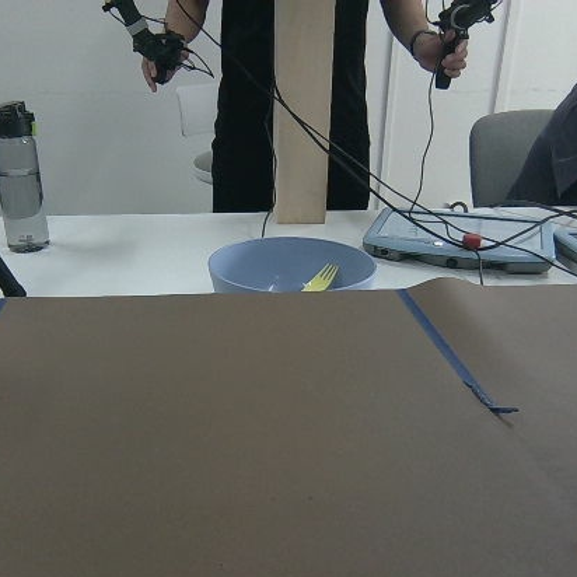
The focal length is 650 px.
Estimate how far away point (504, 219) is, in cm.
115.1
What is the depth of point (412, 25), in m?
1.288
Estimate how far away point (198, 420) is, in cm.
45.1
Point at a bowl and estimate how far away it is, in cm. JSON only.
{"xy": [282, 262], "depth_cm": 83.2}
